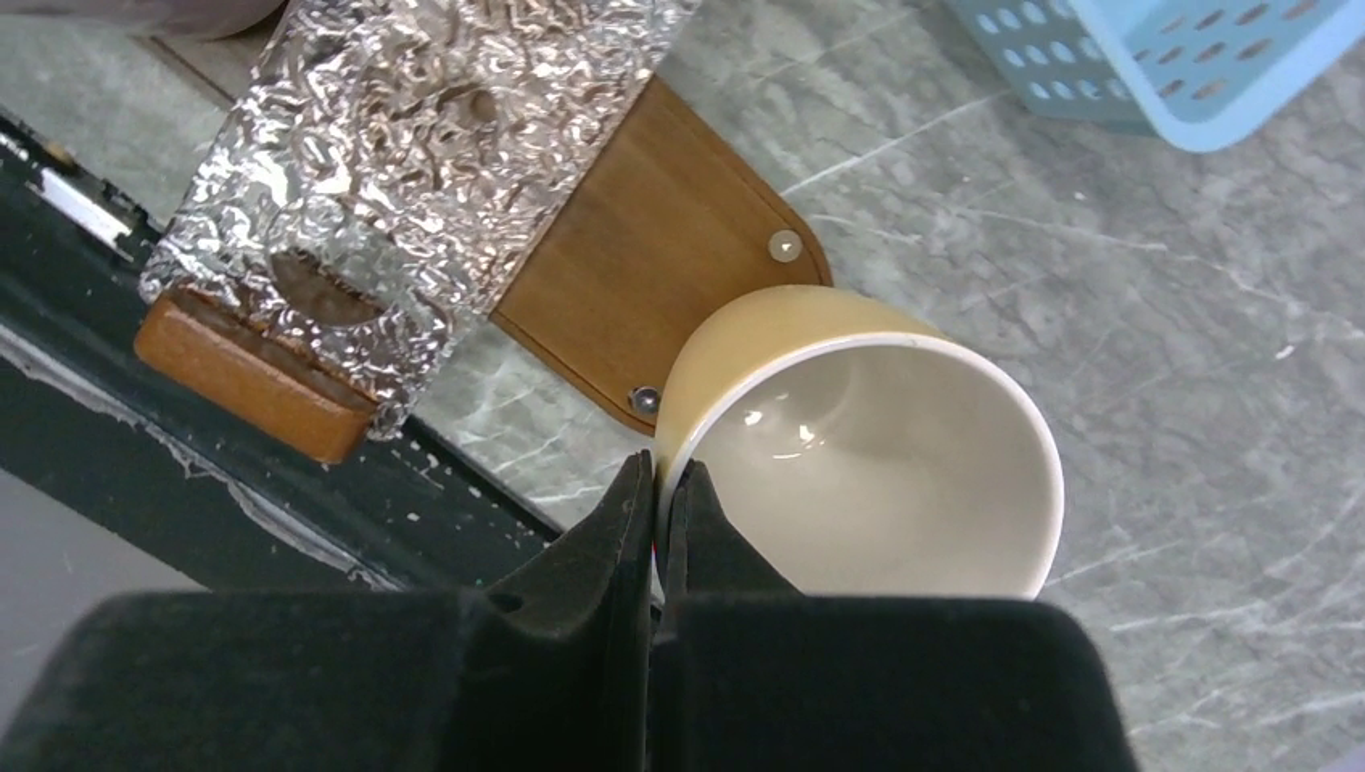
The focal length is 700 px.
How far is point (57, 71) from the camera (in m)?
0.236
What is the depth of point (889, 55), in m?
0.254
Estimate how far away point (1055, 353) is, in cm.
30.1
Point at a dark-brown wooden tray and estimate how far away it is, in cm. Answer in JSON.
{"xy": [644, 258], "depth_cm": 24.6}
